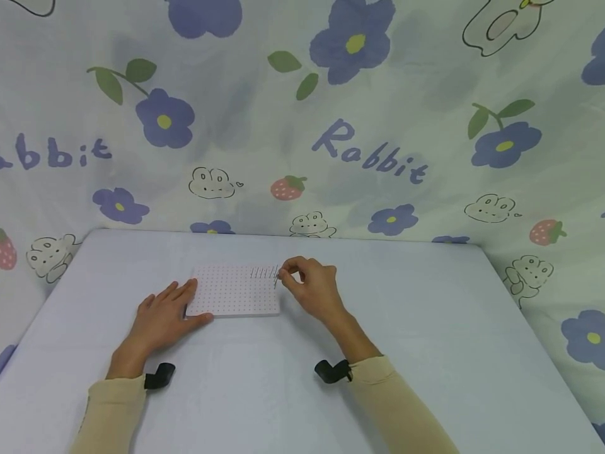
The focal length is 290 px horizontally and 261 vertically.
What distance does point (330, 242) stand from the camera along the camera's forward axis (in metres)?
0.782

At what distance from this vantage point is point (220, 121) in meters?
0.495

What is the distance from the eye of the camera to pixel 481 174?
613 millimetres

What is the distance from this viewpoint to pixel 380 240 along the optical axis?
794 millimetres

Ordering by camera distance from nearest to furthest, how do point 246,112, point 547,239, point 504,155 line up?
point 246,112
point 504,155
point 547,239

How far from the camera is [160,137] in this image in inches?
19.37

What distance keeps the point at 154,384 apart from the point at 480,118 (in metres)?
0.728

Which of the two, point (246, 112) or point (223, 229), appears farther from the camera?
point (223, 229)

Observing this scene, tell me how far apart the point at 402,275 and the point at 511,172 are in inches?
13.22

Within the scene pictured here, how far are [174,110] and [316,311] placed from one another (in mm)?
417

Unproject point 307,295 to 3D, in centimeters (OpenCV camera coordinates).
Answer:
(0.7, 12.3, 47.5)

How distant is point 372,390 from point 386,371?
0.034 meters

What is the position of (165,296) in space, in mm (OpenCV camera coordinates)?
(-261, 147, 561)

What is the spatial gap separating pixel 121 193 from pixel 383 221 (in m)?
0.595

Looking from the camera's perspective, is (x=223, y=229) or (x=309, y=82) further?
(x=223, y=229)

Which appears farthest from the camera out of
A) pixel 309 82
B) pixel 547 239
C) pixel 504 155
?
pixel 547 239

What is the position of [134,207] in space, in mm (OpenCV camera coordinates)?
(-369, -47, 642)

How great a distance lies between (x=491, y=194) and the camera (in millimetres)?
647

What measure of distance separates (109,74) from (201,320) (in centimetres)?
46.6

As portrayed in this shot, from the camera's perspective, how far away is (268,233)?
74.4 cm

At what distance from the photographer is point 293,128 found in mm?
513

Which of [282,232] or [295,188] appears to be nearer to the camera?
[295,188]

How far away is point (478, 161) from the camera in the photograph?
588 mm
